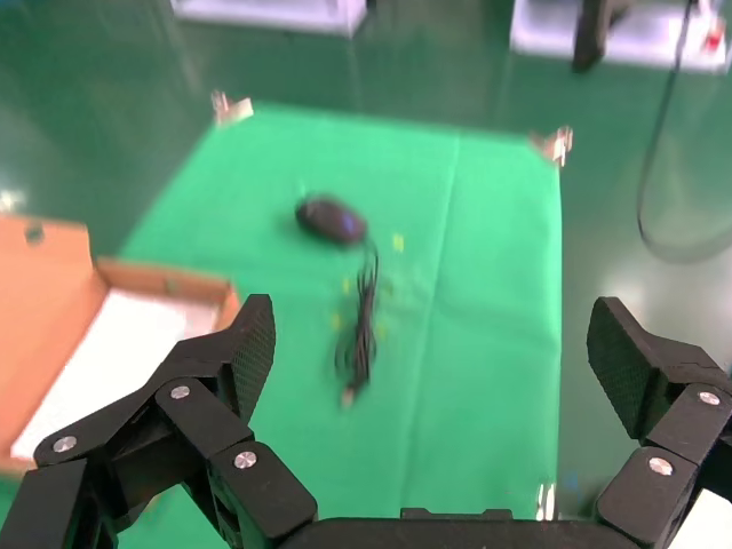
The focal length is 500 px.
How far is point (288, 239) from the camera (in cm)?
68.5
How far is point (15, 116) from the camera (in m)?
2.089
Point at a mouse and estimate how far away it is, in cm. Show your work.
Pixel: (331, 217)
Edge pixels: (298, 203), (365, 236)
Apparent size = sqrt((365 - 298)**2 + (236 - 203)**2) = 75 px
Physical size ~ 10.5 cm
Depth = focal length * physical size / apparent size = 500 * 10.5 / 75 = 70.0 cm
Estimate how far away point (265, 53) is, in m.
2.415
